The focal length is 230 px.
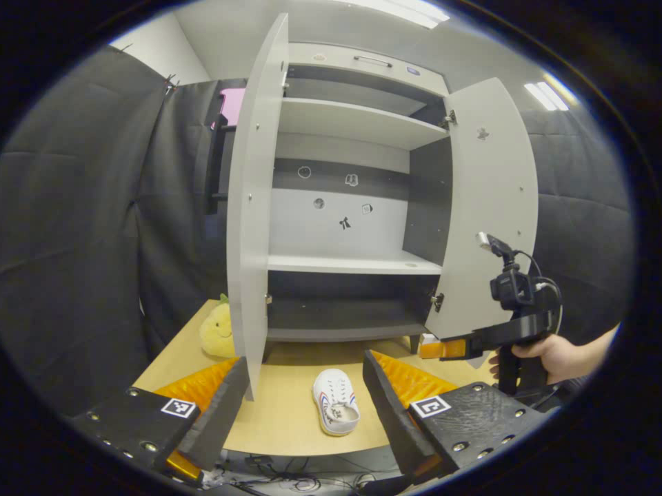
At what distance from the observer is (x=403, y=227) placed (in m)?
0.816

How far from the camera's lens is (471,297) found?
0.445m

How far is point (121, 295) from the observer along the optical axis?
1.977 ft

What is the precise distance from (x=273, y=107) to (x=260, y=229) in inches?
9.77

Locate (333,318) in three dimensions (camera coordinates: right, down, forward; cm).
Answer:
(1.1, 23.4, 61.4)

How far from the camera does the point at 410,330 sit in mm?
561

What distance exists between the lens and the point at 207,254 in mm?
833

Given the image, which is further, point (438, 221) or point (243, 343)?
point (438, 221)

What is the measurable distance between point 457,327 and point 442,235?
29.8 centimetres

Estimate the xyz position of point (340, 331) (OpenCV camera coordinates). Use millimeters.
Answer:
(31, 251, 544)

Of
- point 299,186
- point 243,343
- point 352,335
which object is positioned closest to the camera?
point 243,343

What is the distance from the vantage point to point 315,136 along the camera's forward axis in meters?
0.685

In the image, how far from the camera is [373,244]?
2.635 ft

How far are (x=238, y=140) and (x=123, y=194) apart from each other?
90.2 cm

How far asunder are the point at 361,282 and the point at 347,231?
21.3 cm

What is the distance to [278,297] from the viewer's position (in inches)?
28.31

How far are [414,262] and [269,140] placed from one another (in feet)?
1.711

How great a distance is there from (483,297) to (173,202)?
1138 millimetres

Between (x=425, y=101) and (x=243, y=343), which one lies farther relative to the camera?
(x=425, y=101)

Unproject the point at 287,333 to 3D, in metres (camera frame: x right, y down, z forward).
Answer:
(-0.105, 0.246, 0.513)

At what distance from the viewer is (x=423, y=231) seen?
27.30 inches

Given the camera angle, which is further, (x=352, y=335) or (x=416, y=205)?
(x=416, y=205)

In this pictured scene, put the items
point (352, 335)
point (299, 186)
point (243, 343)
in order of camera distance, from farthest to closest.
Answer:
point (299, 186) → point (352, 335) → point (243, 343)
